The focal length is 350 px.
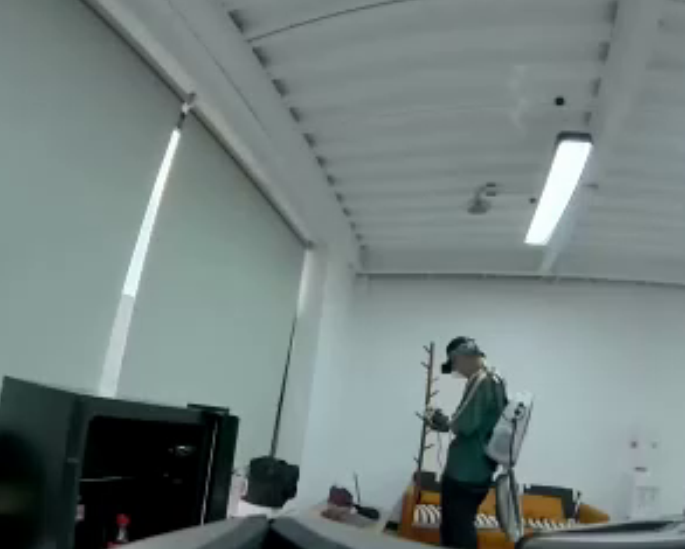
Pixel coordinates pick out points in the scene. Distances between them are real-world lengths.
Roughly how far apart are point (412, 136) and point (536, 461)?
9.854ft

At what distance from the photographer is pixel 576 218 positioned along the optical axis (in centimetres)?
296.2

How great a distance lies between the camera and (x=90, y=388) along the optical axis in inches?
42.15

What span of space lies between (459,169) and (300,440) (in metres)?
2.407

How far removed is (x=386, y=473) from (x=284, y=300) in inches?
81.07

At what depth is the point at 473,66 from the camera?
1855mm

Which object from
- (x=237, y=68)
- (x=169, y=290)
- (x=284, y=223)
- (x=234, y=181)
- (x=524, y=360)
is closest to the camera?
(x=169, y=290)

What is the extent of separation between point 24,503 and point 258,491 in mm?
1932

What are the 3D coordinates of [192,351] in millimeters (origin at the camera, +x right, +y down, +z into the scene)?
(-773, 388, 1681)

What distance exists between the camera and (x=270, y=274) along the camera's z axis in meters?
2.562

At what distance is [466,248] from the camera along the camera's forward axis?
376.3 cm

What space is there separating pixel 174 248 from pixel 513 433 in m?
2.036

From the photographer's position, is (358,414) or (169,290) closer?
(169,290)

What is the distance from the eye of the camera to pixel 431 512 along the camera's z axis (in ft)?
8.356

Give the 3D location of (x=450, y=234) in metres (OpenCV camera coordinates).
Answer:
(1.053, -0.401, 3.542)

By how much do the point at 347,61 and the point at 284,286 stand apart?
164.3cm

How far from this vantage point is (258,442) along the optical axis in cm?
231.2

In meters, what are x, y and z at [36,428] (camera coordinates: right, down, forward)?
(-0.527, 0.251, 0.424)

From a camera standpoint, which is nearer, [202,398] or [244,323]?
[202,398]

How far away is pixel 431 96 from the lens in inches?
82.09

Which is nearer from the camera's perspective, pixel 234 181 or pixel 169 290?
pixel 169 290

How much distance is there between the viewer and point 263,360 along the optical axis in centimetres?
241.5

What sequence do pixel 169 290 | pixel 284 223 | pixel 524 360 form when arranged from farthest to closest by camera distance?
pixel 524 360 → pixel 284 223 → pixel 169 290
